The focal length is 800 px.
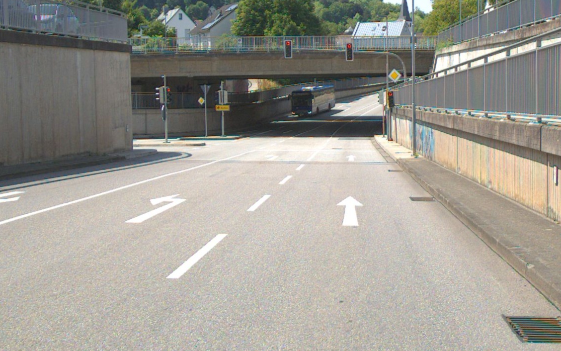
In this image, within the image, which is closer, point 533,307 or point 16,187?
point 533,307

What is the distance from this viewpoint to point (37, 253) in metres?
9.35

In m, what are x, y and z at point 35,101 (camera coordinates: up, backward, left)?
(2.19, -25.57, 7.53)

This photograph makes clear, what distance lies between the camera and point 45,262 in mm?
8820

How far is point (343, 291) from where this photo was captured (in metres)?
7.27

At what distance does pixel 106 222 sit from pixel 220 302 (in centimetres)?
575

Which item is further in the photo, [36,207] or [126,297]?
[36,207]

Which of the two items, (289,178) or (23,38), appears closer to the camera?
(289,178)

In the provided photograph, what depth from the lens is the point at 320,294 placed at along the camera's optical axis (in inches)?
280

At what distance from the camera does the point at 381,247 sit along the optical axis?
9.78 meters

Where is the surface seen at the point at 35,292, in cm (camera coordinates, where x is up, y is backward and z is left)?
(-97, -742, 215)

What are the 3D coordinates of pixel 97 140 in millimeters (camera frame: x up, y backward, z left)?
(1277, -31597, 6983)

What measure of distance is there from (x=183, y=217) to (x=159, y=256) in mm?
3768

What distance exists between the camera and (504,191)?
1477 cm

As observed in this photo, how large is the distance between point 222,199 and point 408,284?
8672 mm

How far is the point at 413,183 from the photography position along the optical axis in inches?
793

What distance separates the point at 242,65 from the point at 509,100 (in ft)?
176

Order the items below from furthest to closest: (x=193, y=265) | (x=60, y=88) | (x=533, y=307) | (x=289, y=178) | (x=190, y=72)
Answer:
(x=190, y=72)
(x=60, y=88)
(x=289, y=178)
(x=193, y=265)
(x=533, y=307)

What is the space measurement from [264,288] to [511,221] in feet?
15.9

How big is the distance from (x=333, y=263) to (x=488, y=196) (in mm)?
6756

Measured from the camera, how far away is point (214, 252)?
9598 mm

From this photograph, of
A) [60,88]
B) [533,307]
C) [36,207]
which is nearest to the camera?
[533,307]

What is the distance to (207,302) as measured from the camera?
6.98 meters
